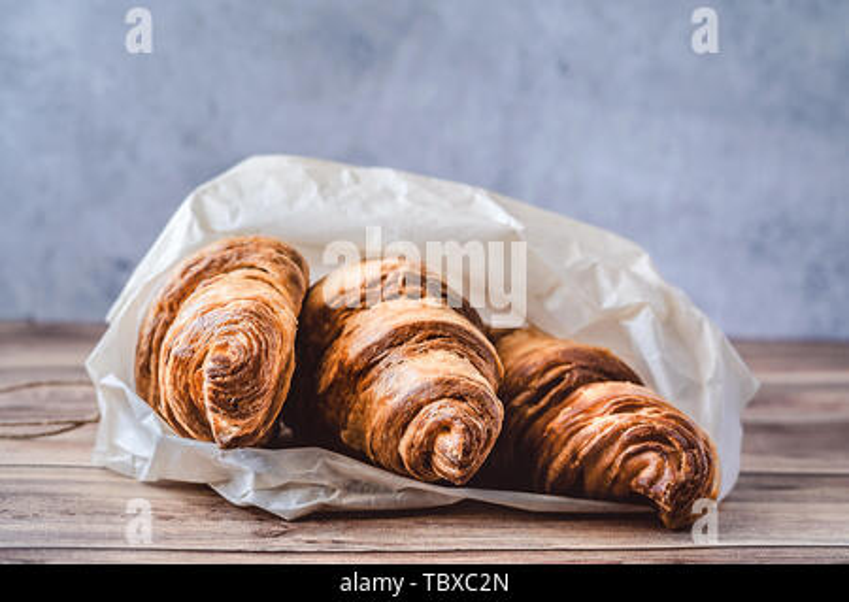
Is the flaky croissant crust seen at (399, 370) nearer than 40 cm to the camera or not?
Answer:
no
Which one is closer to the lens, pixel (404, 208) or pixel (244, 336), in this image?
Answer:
pixel (244, 336)
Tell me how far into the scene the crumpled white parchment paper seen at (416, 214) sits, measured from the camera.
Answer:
70.6 cm
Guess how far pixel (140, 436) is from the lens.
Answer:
64.5 cm
